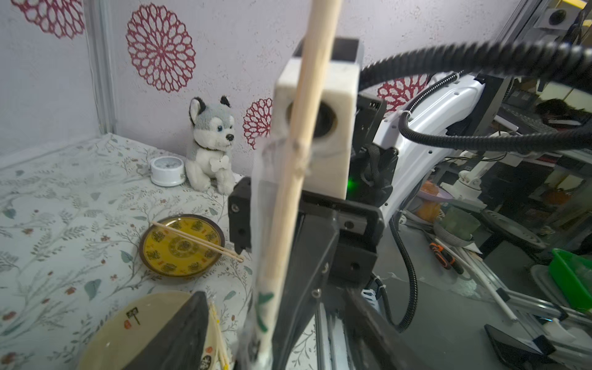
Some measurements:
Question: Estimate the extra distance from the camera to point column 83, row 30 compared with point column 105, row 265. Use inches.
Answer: 8.9

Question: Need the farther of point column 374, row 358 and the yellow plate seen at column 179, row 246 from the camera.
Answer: yellow plate seen at column 179, row 246

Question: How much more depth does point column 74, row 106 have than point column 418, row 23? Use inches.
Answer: 3.4

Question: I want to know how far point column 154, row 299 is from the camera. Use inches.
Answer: 12.3

